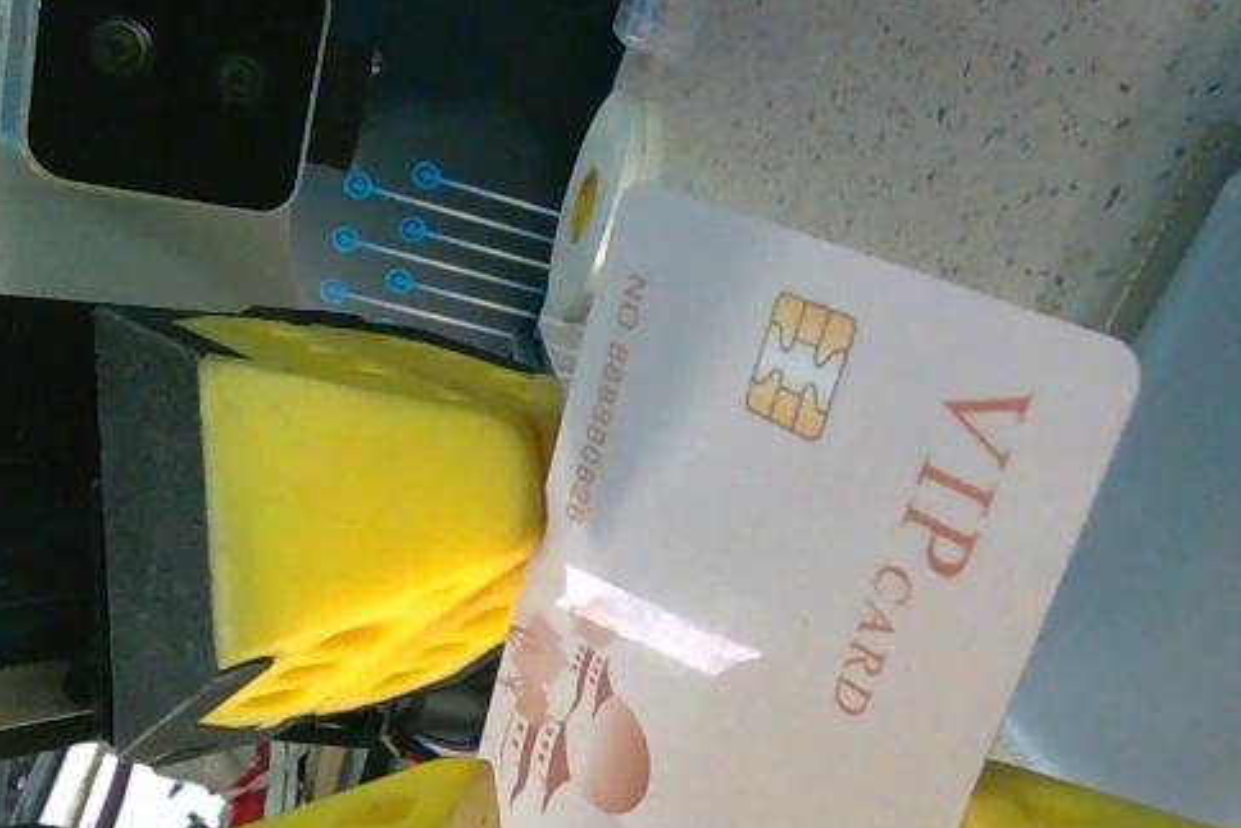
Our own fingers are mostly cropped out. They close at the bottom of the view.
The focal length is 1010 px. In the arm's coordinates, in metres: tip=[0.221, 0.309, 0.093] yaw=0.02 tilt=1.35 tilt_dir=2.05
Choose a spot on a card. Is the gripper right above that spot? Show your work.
Card: pixel (819, 631)
Spot straight below the gripper: (727, 810)
Gap right in the image ≈ 0.017 m
Gap up in the image ≈ 0.011 m
Image right, in the arm's axes = (cos(yaw), sin(yaw)) = (cos(0.02), sin(0.02)) = (1.000, 0.020)
Image up, in the arm's axes = (-sin(yaw), cos(yaw)) = (-0.020, 1.000)
Move = gap right × image right + gap up × image up = 0.017 × (1.000, 0.020) + 0.011 × (-0.020, 1.000) = (0.017, 0.011) m
Target = tip + move = (0.221, 0.309) + (0.017, 0.011) = (0.238, 0.320) m
Distance to move = √(0.017² + 0.011²) = 0.02025 m
Lined up (within 0.02 m)? 0.02025 ≥ 0.02, so no
